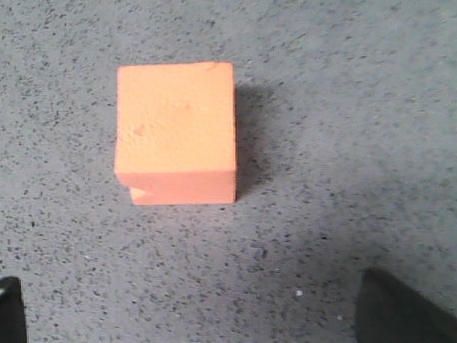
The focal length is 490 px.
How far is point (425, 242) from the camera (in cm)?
27.8
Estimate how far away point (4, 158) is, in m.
0.310
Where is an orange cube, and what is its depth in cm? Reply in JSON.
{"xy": [176, 153], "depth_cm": 23.7}
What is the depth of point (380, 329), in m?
0.103
